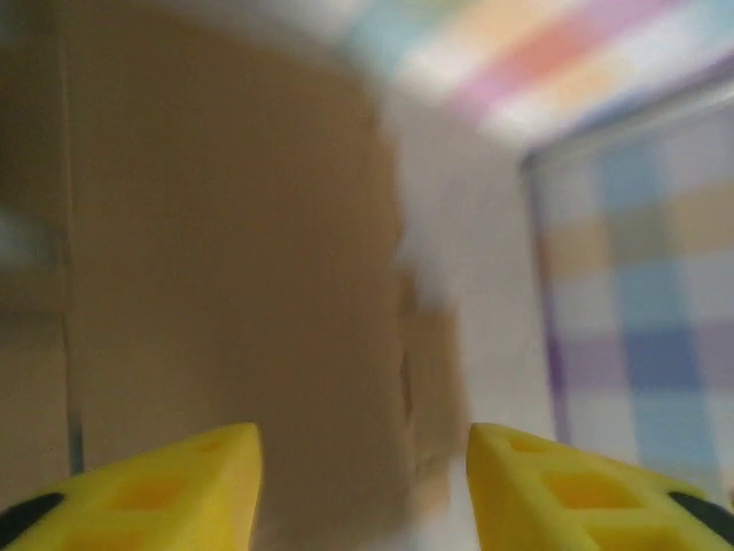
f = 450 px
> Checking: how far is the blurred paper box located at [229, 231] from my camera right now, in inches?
Roughly 14.0 in.
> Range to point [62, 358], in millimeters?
Roughly 264 mm.
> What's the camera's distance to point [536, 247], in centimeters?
Roughly 69.4 cm.
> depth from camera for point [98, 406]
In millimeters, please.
Roughly 270 mm.
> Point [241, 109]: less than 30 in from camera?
Yes.
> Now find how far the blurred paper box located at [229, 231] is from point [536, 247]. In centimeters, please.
Roughly 50.5 cm.
